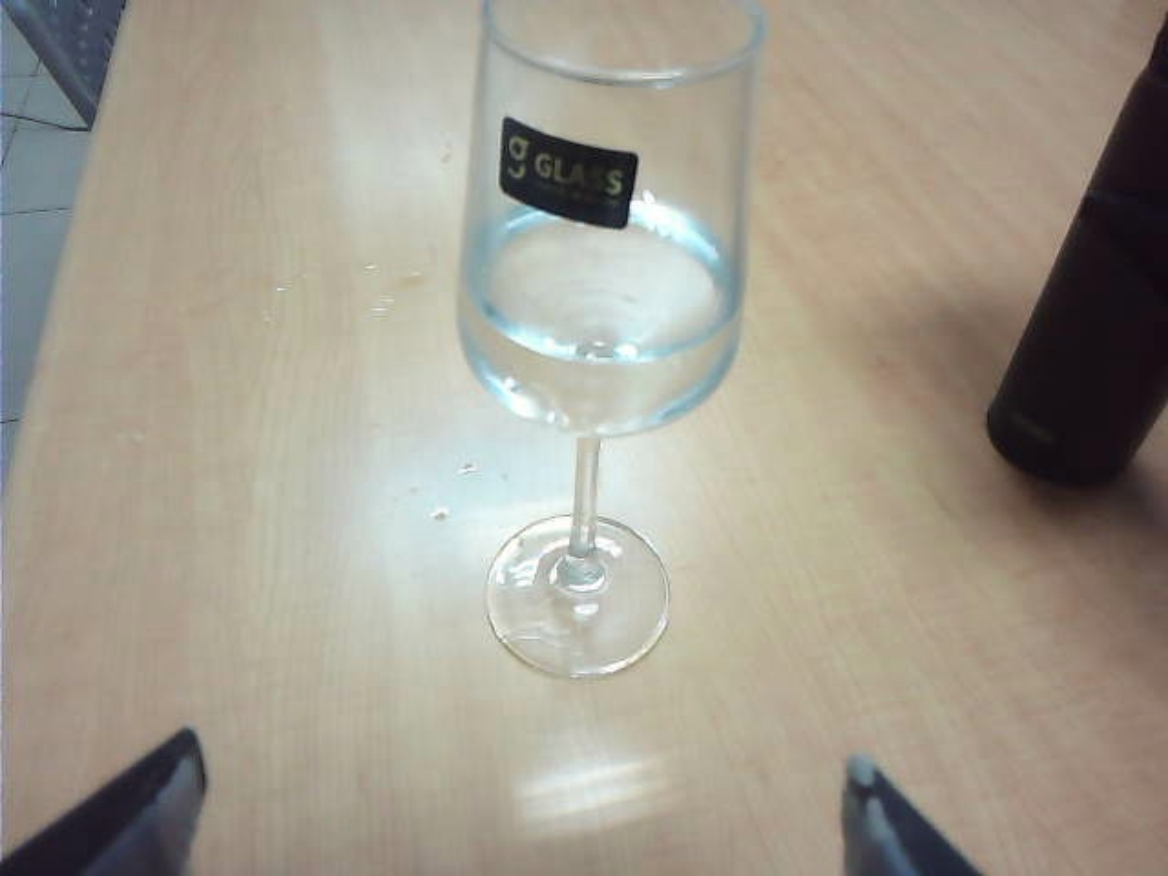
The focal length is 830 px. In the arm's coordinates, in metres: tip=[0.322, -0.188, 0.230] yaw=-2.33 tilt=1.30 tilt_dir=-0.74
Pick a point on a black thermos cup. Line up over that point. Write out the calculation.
Black thermos cup: pixel (1081, 396)
Going straight down, the gripper lands: below the picture
Error right in the picture ≈ 0.205 m
Error up in the picture ≈ 0.227 m
Picture right, in the arm's axes = (cos(yaw), sin(yaw)) = (cos(-2.33), sin(-2.33)) = (-0.688, -0.725)
Picture up, in the arm's axes = (-sin(yaw), cos(yaw)) = (0.725, -0.688)
Move = error right × picture right + error up × picture up = 0.205 × (-0.688, -0.725) + 0.227 × (0.725, -0.688) = (0.024, -0.305) m
New position = tip + move = (0.322, -0.188) + (0.024, -0.305) = (0.346, -0.493) m
Distance to move = √(0.024² + (-0.305)²) = 0.306 m
Already lined up (within 0.02 m)? 0.306 ≥ 0.02, so no
